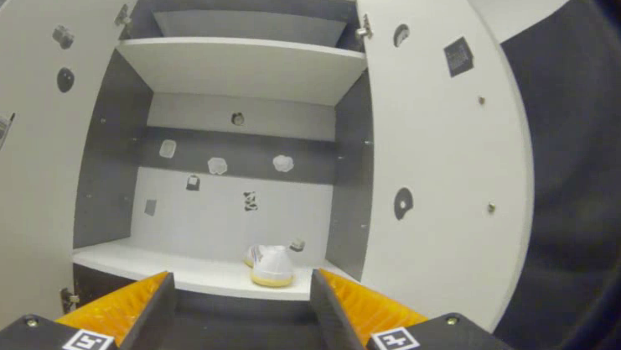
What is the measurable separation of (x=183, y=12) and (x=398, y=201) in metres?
0.632

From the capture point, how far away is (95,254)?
1.063 ft

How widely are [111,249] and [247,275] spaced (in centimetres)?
27.2

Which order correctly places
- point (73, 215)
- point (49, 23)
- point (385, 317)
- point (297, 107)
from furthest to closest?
1. point (297, 107)
2. point (73, 215)
3. point (49, 23)
4. point (385, 317)

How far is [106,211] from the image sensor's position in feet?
1.380

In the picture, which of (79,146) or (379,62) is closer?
(79,146)

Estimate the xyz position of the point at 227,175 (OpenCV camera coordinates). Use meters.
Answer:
(-0.202, 0.001, 0.631)

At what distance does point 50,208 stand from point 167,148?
392 mm

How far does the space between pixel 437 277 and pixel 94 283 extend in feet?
1.754

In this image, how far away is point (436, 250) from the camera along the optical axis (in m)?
0.239

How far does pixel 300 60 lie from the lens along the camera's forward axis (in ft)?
1.610

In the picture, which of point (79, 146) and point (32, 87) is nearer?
point (32, 87)

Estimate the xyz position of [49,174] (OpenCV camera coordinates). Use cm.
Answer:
(-33.5, 0.4, 22.4)

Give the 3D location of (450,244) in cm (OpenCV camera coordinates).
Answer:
(13.5, 7.2, 22.0)

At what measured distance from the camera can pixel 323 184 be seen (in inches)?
26.70

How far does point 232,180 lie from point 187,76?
309 mm

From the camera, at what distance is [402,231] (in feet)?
1.006

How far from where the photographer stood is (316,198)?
669 millimetres

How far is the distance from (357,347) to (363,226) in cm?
38.4

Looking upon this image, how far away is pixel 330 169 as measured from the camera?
68.6cm

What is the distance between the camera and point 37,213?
7.92 inches

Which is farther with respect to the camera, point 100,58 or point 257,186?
point 257,186

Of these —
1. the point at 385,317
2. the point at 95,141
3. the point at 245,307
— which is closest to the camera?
the point at 385,317
